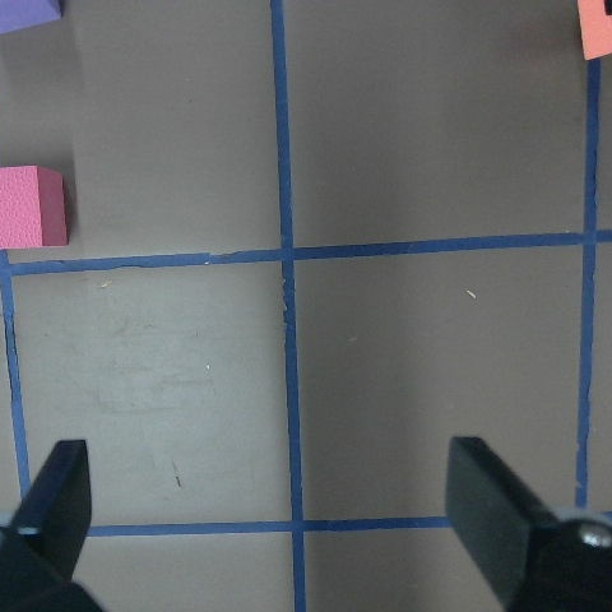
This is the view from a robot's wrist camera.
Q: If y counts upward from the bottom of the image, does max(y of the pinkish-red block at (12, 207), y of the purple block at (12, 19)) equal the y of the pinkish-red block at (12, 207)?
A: no
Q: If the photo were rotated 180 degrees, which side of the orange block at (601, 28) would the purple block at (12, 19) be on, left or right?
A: right
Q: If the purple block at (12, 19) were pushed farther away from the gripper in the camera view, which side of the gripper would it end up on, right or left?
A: left
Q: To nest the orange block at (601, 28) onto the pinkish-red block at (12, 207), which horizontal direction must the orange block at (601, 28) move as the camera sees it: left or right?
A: left
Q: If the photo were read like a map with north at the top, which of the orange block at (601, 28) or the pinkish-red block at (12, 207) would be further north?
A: the orange block
